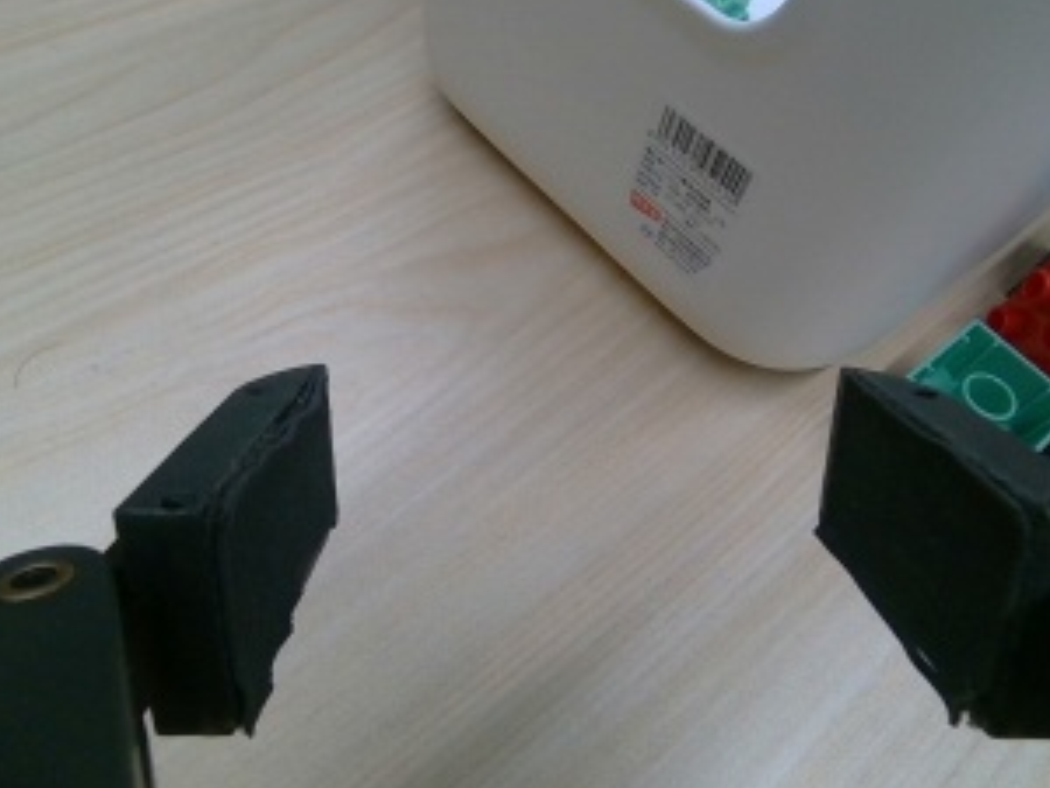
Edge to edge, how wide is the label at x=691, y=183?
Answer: I'd say 0.025 m.
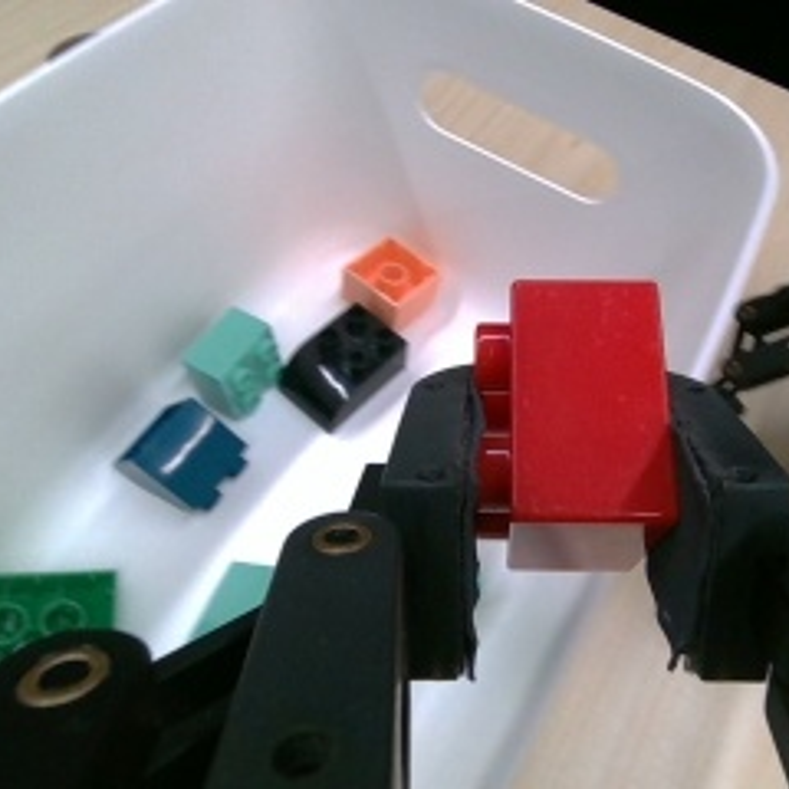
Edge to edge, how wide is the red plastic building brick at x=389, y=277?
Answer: I'd say 0.038 m.
